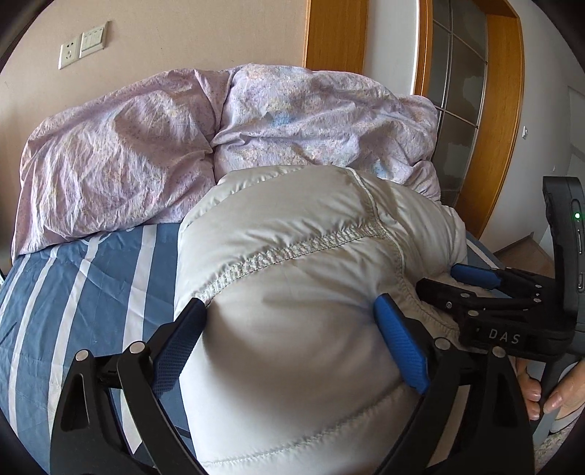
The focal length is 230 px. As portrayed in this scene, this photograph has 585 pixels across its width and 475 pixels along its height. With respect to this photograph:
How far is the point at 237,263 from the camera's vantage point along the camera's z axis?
0.119 meters

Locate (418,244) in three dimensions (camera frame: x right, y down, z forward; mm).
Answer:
(101, 6, 160)

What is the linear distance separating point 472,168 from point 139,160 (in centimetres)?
175.1

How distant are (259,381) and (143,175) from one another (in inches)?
14.69

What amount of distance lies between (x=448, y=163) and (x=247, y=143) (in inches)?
52.25

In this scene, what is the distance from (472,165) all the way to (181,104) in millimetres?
1671

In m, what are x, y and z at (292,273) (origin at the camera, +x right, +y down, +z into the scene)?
(0.000, 0.019, 0.114)

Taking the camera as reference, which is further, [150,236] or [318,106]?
[318,106]

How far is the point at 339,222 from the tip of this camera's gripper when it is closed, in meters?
0.052

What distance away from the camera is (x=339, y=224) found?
0.133 m

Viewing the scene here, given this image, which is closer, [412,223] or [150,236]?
[412,223]

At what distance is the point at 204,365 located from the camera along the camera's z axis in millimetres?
98

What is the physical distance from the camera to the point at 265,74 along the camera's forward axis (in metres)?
0.351

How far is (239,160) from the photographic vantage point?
0.389 m

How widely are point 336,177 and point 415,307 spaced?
10.6 cm

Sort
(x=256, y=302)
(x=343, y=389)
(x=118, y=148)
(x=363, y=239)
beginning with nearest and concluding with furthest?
(x=343, y=389), (x=256, y=302), (x=363, y=239), (x=118, y=148)

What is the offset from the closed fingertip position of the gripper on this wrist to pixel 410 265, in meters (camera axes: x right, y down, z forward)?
(0.087, -0.014, 0.017)

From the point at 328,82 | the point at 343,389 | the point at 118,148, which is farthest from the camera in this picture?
the point at 328,82

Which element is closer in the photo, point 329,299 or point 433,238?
point 329,299

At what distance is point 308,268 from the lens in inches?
4.60

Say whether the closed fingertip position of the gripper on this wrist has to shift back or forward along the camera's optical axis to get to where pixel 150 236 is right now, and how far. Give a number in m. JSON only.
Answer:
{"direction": "forward", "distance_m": 0.215}

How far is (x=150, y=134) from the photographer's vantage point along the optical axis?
327 millimetres

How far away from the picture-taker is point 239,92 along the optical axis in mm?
364

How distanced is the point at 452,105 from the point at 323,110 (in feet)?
3.632

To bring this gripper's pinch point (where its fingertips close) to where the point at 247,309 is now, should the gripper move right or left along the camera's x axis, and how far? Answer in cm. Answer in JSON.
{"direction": "left", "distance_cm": 2.2}

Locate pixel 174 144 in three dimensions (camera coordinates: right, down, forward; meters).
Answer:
(-0.221, -0.173, 0.357)

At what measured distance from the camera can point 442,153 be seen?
1.069 m
